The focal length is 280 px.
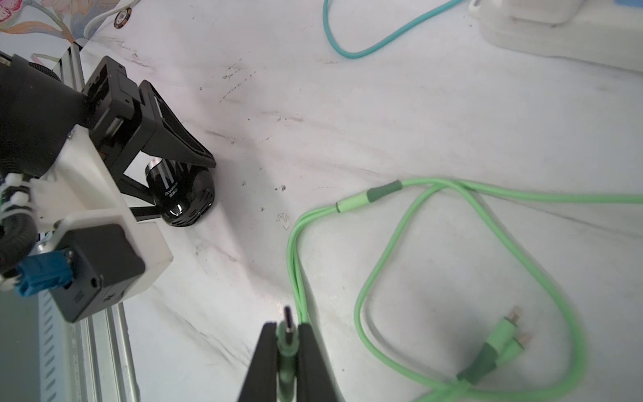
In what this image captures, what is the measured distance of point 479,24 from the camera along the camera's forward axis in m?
0.19

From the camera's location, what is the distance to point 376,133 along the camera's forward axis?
197mm

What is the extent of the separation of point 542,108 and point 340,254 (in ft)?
0.45

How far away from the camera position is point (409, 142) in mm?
188

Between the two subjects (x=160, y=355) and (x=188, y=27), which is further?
(x=188, y=27)

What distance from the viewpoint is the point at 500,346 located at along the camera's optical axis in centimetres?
14.8

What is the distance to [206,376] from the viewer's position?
0.653ft

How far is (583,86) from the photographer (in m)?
0.16

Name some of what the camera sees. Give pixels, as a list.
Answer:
- green cable (455, 199)

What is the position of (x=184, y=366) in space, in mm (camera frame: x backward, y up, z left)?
(-207, -120, 107)

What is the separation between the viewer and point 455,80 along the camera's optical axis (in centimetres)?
18.7

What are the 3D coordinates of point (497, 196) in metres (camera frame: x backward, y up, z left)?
(-0.164, 0.003, -0.094)

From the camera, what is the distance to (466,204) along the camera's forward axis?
16.8 centimetres

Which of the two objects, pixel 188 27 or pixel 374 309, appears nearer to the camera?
pixel 374 309

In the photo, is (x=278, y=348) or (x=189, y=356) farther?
(x=189, y=356)

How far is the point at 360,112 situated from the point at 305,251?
0.335ft

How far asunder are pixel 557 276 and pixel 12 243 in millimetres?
233

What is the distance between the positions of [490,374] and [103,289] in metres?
0.18
